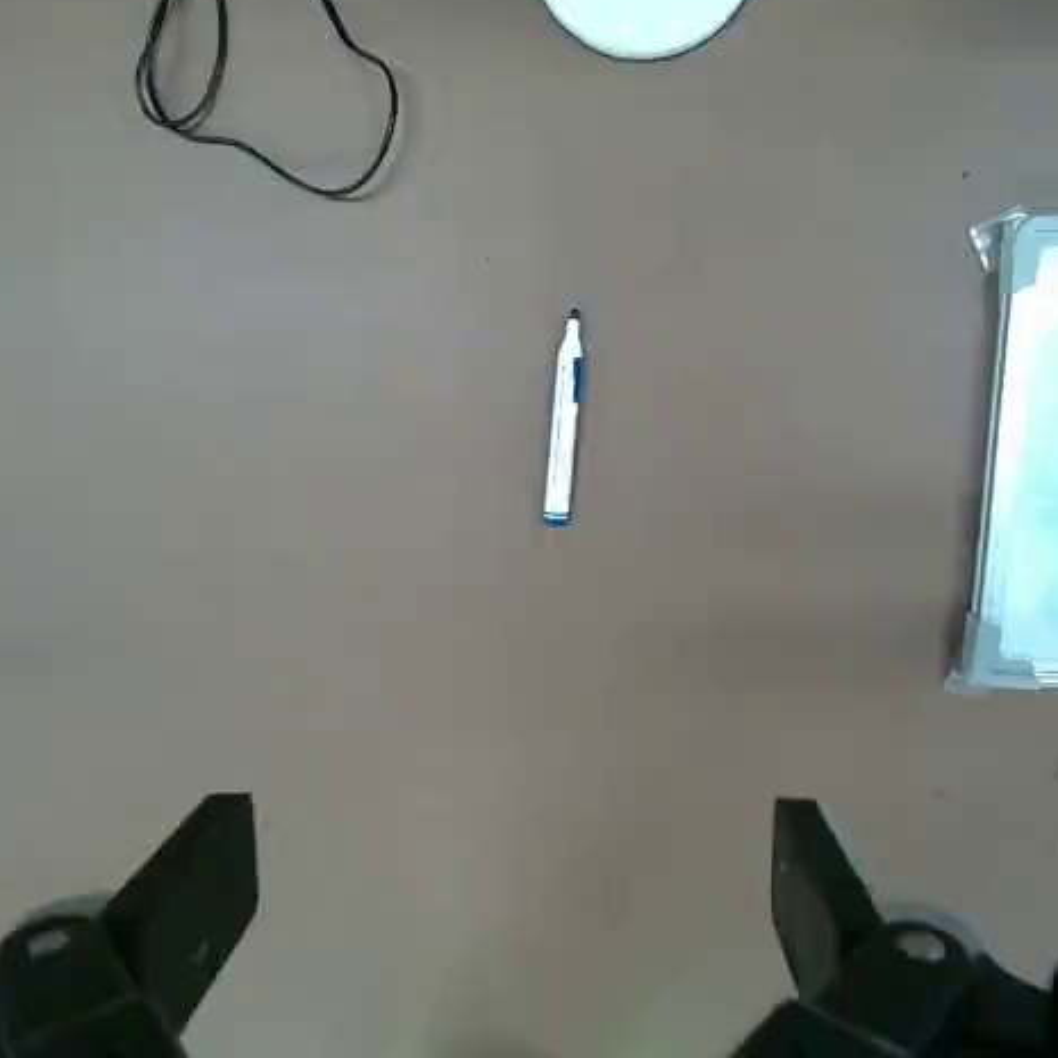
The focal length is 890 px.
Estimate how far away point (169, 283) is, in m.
0.566
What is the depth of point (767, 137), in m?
0.541
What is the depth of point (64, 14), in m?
0.545
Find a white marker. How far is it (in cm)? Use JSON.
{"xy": [569, 353], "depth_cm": 55.8}
